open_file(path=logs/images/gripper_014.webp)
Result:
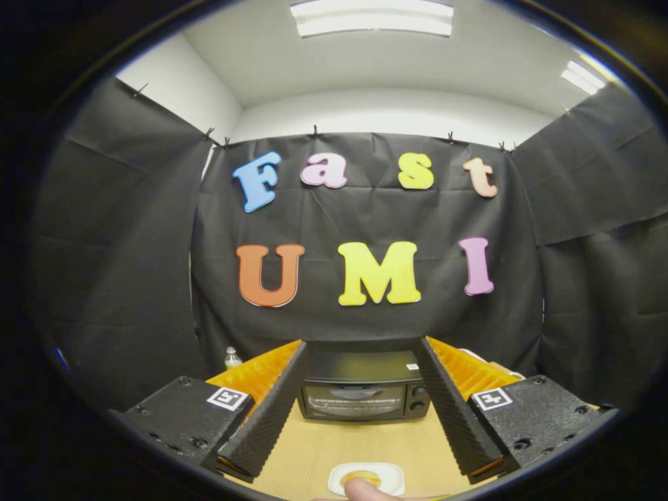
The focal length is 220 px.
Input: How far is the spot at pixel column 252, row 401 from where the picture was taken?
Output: Roughly 6.8 cm.
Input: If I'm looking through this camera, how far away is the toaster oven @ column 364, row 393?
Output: Roughly 43.0 cm.
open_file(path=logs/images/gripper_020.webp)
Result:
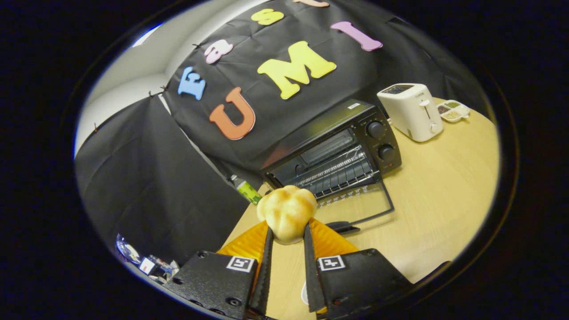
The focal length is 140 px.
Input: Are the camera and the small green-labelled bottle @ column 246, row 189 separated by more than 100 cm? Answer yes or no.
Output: No.
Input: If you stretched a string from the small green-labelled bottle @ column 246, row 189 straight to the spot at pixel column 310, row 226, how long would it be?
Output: Roughly 52.4 cm.
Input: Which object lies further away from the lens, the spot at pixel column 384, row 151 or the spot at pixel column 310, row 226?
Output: The spot at pixel column 384, row 151.
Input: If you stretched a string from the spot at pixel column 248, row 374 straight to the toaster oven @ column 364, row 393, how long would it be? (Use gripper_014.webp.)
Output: Roughly 47.7 cm.
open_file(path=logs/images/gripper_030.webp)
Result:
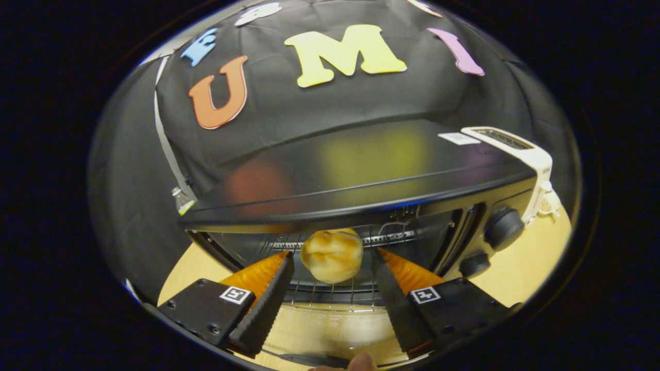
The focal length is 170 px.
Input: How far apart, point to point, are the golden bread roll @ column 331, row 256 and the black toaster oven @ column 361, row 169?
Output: Roughly 8.9 cm.
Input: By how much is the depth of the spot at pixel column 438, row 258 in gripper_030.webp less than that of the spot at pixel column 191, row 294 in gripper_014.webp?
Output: 75.4 cm.
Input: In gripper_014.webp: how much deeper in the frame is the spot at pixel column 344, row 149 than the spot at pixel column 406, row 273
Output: Roughly 17.3 cm.
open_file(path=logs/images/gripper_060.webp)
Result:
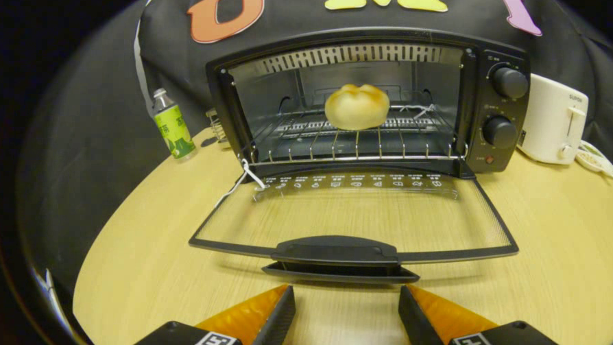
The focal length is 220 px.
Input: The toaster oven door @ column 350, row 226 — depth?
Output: Roughly 19.8 cm.
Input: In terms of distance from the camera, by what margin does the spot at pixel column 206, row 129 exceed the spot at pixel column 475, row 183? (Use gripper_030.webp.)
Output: Roughly 38.3 cm.
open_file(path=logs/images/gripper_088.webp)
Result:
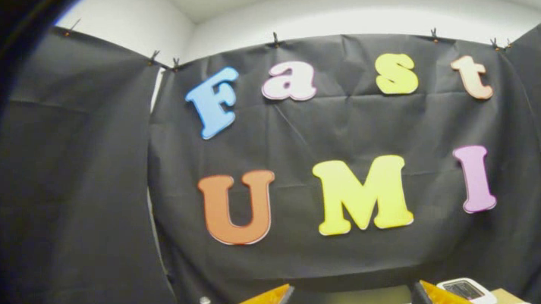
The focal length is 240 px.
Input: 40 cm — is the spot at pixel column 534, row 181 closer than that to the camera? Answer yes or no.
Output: No.
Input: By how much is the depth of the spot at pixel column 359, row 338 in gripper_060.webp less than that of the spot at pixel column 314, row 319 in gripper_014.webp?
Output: 77.1 cm.
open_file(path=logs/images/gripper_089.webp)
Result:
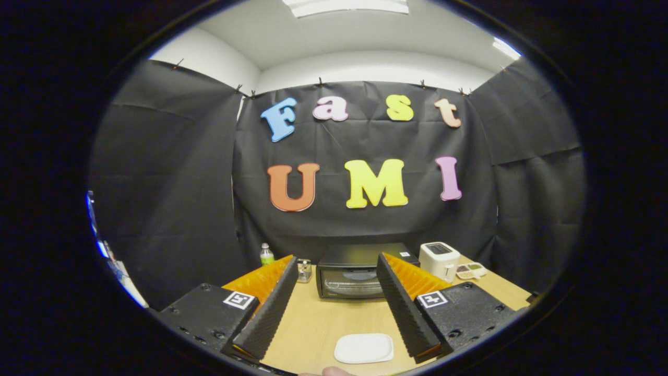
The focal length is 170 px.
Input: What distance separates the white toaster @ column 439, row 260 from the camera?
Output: Roughly 47.8 cm.
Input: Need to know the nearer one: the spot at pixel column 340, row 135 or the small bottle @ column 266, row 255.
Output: The small bottle @ column 266, row 255.
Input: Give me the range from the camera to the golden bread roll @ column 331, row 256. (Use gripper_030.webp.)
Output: Roughly 13.5 cm.
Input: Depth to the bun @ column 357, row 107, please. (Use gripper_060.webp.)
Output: Roughly 20.9 cm.
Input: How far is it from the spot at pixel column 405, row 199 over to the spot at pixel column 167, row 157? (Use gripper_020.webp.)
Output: Roughly 115.3 cm.
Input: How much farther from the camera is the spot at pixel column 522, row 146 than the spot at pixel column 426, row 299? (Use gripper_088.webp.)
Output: Roughly 56.6 cm.
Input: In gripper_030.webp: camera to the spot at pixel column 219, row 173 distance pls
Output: Roughly 53.2 cm.
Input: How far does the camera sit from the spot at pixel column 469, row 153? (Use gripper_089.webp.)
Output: Roughly 88.3 cm.
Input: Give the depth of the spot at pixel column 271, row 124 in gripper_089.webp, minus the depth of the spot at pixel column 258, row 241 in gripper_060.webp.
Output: 76.3 cm.
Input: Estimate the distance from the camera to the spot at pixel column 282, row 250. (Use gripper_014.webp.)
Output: Roughly 96.1 cm.
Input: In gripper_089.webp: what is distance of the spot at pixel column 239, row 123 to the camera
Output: Roughly 92.2 cm.
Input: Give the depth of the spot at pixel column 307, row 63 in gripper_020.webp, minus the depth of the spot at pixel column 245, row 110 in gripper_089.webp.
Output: -38.7 cm.
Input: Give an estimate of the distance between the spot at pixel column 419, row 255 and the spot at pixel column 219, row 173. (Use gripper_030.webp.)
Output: Roughly 68.3 cm.
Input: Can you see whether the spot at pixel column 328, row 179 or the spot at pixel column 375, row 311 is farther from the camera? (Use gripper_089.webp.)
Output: The spot at pixel column 328, row 179.
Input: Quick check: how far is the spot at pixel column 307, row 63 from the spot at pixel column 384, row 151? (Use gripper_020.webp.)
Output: Roughly 64.9 cm.
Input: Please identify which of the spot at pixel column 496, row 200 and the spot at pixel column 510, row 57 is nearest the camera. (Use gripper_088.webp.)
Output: The spot at pixel column 496, row 200.
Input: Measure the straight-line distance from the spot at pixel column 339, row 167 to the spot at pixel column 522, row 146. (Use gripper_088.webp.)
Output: Roughly 87.1 cm.
